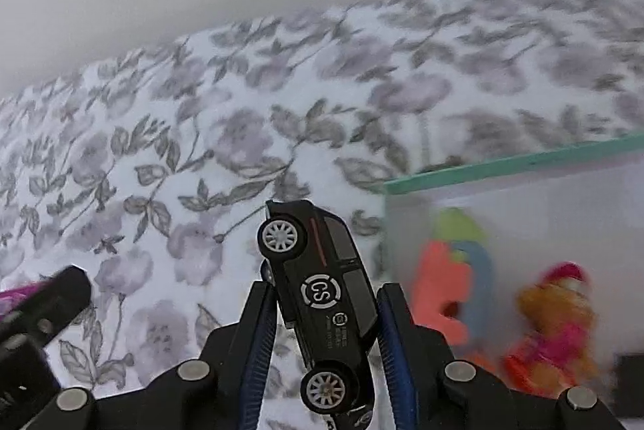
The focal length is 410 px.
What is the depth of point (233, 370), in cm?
7.9
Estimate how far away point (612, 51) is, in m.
0.300
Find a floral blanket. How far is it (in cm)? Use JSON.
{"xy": [138, 168], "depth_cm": 38.3}
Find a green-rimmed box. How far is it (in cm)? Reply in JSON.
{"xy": [627, 207], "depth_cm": 22.5}
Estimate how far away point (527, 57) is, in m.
0.322
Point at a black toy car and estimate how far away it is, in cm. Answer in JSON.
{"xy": [315, 270], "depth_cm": 11.2}
